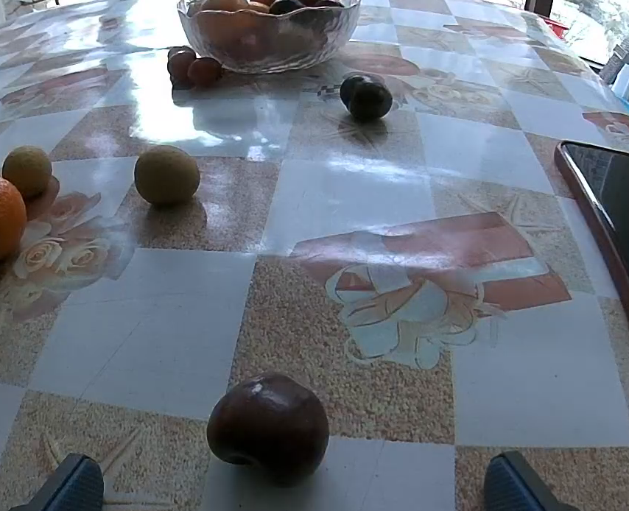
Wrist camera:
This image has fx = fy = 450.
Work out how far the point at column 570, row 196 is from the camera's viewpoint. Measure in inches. Close to 7.9 inches.
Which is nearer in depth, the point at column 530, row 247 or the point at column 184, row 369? The point at column 184, row 369 is in front.
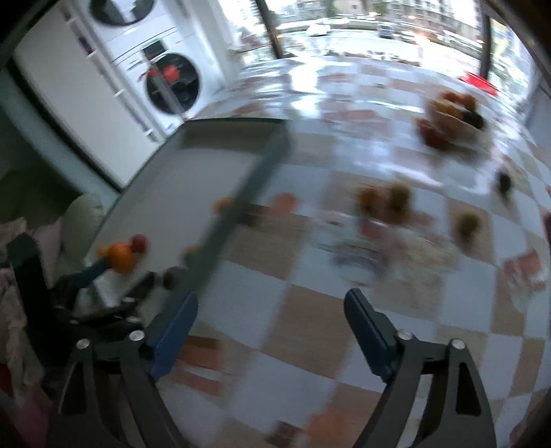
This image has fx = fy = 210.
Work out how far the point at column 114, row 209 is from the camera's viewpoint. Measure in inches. Close to 10.1 inches.
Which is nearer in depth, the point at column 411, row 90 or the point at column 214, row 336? The point at column 214, row 336 is in front.
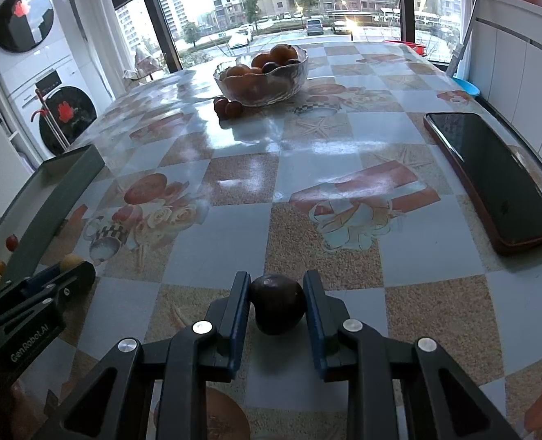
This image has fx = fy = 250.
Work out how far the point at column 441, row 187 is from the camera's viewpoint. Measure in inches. Close to 6.0 inches.
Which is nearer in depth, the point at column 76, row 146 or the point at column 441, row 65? The point at column 76, row 146 is in front.
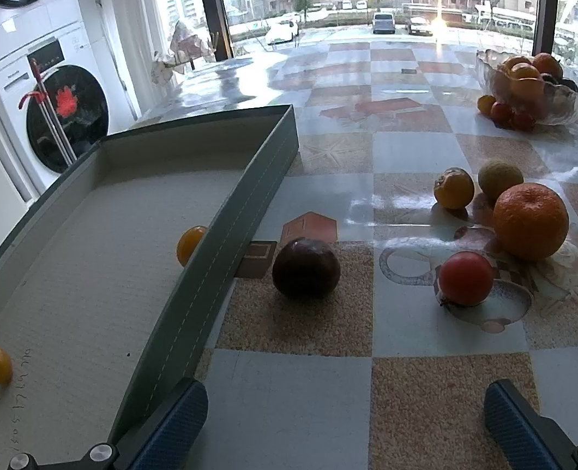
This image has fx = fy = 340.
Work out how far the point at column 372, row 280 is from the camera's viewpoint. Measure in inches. Close to 5.8 inches.
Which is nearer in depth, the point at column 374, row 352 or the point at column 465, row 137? The point at column 374, row 352 is in front.
